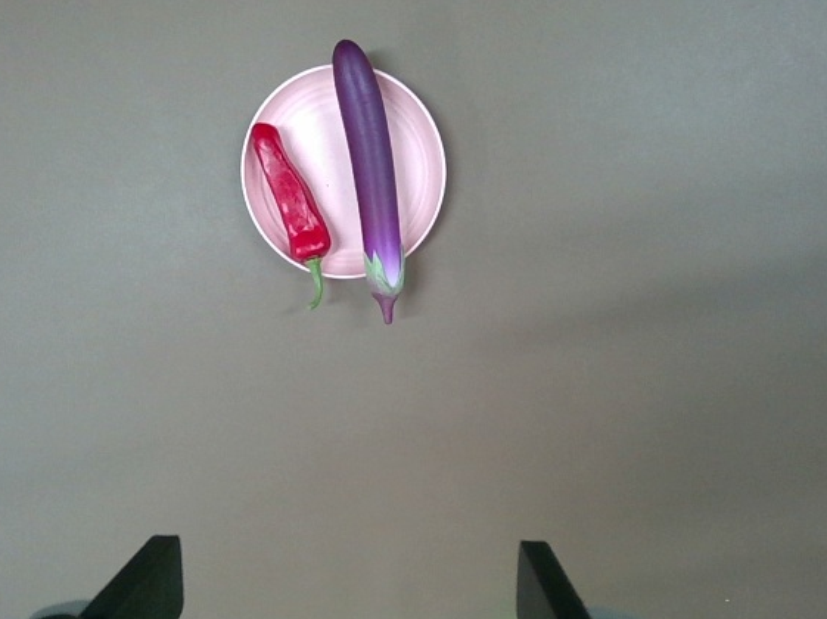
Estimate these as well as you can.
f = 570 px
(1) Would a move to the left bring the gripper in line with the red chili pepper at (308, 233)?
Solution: Yes
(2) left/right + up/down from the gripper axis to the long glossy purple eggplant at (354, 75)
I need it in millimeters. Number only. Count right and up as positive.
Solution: (-18, 275)
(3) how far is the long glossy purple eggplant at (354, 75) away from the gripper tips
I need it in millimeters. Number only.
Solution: 445
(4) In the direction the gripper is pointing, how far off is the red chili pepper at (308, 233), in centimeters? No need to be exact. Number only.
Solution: 40
